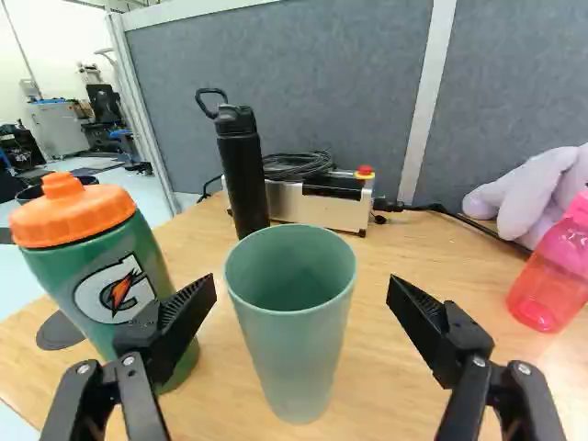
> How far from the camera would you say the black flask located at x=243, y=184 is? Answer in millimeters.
In this image, the depth of the black flask located at x=243, y=184 is roughly 381 mm.
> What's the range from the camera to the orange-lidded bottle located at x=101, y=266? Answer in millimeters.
The orange-lidded bottle located at x=101, y=266 is at a depth of 140 mm.
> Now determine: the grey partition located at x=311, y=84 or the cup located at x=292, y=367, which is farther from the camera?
Checking the grey partition located at x=311, y=84 against the cup located at x=292, y=367, the farther from the camera turns out to be the grey partition.
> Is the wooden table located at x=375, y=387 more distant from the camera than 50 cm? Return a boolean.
False
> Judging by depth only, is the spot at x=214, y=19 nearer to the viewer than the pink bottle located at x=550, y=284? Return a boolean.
False
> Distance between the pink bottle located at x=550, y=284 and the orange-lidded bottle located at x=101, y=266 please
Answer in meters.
The straight-line distance between the pink bottle located at x=550, y=284 and the orange-lidded bottle located at x=101, y=266 is 0.425 m.
